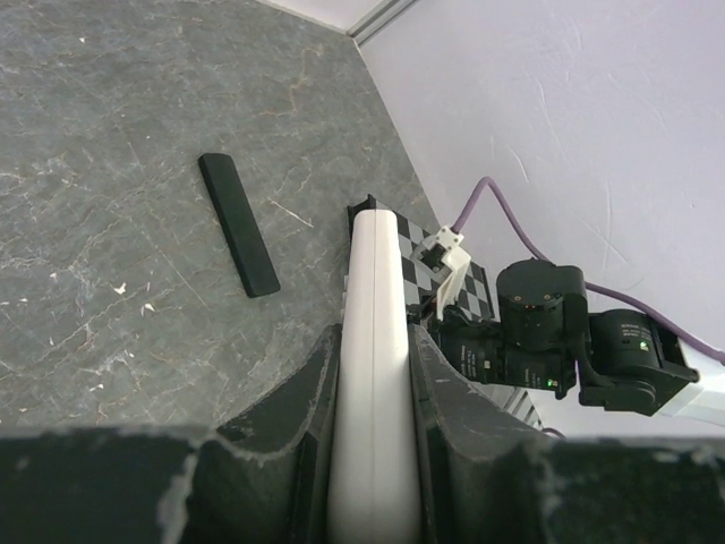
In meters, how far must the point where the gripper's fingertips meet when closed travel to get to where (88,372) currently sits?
0.277

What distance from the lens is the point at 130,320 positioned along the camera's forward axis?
37.8 cm

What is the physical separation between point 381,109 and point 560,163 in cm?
32.2

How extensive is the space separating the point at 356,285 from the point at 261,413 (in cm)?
6.3

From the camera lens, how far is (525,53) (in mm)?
787

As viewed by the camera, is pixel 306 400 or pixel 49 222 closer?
pixel 306 400

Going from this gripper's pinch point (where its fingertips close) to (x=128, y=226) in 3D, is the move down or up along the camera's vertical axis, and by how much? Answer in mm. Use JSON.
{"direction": "up", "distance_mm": 57}

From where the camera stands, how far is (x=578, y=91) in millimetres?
757

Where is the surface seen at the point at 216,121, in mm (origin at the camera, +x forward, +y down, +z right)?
(533, -161, -156)

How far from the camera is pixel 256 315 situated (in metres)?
0.476

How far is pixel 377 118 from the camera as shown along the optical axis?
0.846 m

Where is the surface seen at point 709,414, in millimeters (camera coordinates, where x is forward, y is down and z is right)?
(399, 121, 295)

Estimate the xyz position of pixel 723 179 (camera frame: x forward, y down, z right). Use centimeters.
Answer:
(67.9, -13.3, 52.1)

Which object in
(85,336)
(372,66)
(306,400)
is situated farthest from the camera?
(372,66)

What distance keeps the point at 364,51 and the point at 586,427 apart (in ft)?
2.642

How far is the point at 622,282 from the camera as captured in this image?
0.776 metres

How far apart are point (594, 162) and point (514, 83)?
186 millimetres

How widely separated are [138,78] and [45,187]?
0.527 ft

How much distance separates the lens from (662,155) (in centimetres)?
71.3

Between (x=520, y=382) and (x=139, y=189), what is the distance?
36.9 cm

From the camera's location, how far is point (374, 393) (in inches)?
4.03

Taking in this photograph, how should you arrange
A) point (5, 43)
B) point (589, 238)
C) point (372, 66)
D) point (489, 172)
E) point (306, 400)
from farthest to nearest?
1. point (372, 66)
2. point (489, 172)
3. point (589, 238)
4. point (5, 43)
5. point (306, 400)

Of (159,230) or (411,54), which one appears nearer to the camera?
(159,230)

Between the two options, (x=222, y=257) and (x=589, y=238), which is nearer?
(x=222, y=257)

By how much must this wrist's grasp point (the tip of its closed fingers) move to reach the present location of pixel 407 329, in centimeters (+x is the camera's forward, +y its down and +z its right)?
(-1.6, -0.3, 0.8)

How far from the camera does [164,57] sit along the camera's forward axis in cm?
50.8

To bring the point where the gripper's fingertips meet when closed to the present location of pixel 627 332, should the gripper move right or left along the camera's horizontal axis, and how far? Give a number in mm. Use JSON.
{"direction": "right", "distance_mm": 219}
